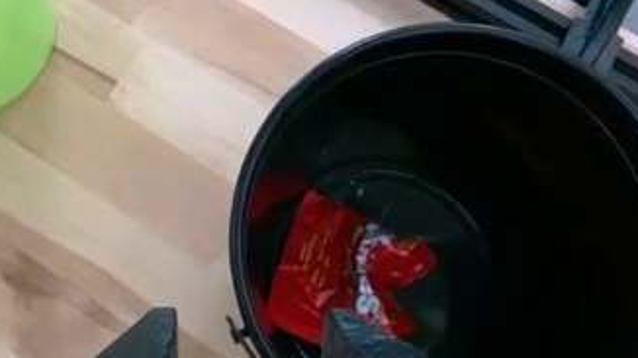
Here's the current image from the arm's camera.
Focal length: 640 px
> From this vantage point, how far off is the black cup located at (601, 223) in metres? Reply in plain English.
The camera sees the black cup located at (601, 223) at a depth of 0.257 meters.
> Tell me how far it is between the point at (224, 49) and the black cup located at (601, 223). In metres, please. Reply in plain English.
The distance separating the point at (224, 49) and the black cup located at (601, 223) is roughly 0.197 meters.
> Guess how far the point at (224, 49) is from the lens. In metres, please. Reply in plain English.
The camera sees the point at (224, 49) at a depth of 0.344 meters.
> Could you estimate how far the point at (45, 202) is from the camera in metres? Reply in plain English.
The point at (45, 202) is at a depth of 0.309 meters.
> From the camera, how far is the point at (496, 51) in metres? Reply in plain English.
Along the camera's viewing axis, the point at (496, 51) is 0.237 meters out.
> What's the camera depth reading for the point at (110, 300) in metres? Reply in plain English.
The point at (110, 300) is at a depth of 0.301 meters.
> Can you measure the point at (45, 202) to the point at (106, 223) in metres? Reply in plain English.
distance from the point at (45, 202) to the point at (106, 223) is roughly 0.034 meters
> Please tell me the depth of the point at (157, 55) as seen from the camera. In metres, please. Reply in plain English.
The point at (157, 55) appears at a camera distance of 0.338 meters.
